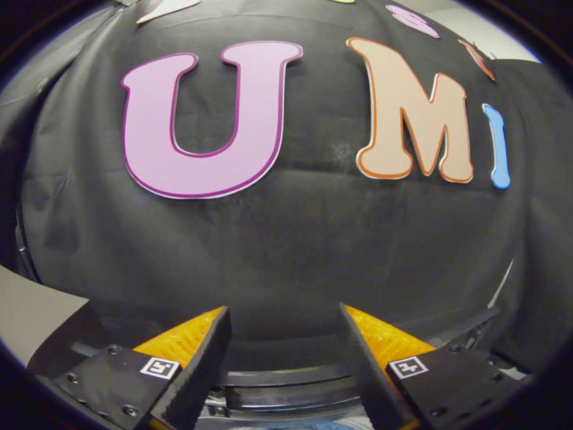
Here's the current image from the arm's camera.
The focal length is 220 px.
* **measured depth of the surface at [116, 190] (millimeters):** 244
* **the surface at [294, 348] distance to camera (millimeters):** 320
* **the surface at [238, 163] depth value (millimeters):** 248
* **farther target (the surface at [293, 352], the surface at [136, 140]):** surface at [293, 352]
